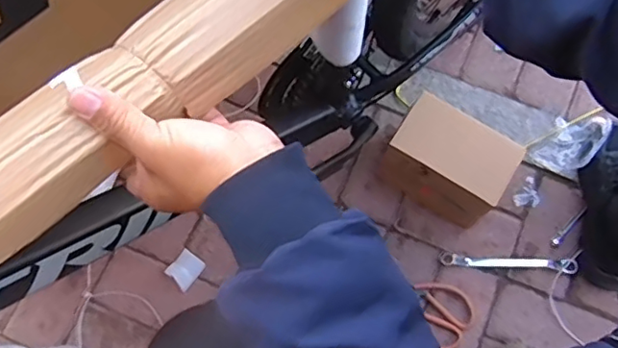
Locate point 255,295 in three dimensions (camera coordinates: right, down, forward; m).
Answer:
(-0.031, 0.070, 0.337)

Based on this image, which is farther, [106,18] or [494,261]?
[494,261]

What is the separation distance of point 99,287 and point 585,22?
84.2cm

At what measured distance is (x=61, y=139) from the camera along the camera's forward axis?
38.6 centimetres

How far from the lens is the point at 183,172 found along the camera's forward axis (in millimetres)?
373

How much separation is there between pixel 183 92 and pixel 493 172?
531mm

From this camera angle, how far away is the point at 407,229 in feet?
3.164

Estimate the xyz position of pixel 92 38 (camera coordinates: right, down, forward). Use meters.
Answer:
(-0.272, -0.170, 0.748)

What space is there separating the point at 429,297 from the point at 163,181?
639 mm

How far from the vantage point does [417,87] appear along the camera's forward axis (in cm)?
104.7

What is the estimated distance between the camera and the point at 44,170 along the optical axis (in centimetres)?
38.4

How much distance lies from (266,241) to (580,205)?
75.4 centimetres

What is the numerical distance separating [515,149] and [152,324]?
613mm

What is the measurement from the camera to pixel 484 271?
0.936m

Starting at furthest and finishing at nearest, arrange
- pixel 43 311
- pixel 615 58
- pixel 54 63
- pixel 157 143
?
pixel 43 311 → pixel 54 63 → pixel 157 143 → pixel 615 58

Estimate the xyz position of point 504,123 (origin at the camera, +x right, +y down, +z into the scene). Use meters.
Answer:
(0.340, -0.087, 1.007)

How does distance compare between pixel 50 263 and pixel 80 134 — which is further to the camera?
pixel 50 263

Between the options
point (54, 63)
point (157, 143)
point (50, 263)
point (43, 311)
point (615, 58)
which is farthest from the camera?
point (43, 311)

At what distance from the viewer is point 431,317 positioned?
914 millimetres

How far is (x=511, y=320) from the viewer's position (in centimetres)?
91.5

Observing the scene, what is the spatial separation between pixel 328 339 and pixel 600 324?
0.735m

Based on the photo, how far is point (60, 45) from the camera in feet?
2.395

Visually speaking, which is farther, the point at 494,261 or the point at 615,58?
the point at 494,261
